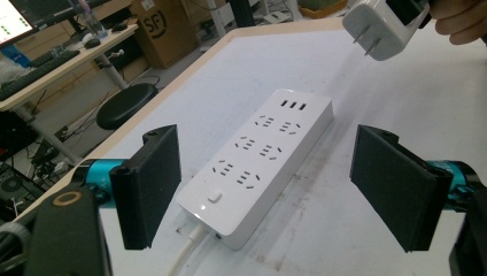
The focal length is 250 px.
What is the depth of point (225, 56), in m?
0.596
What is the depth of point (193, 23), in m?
2.871
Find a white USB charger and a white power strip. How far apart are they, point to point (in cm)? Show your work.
White USB charger: at (383, 28), depth ~ 17.7 cm
White power strip: at (259, 167), depth ~ 27.0 cm
Offset across the image ~ 13.8 cm
Depth offset = 27.0 - 17.7 = 9.3 cm
Straight-line distance = sqrt(offset across the image**2 + depth offset**2) = sqrt(13.8**2 + 9.3**2) = 16.6 cm
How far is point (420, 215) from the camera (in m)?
0.070
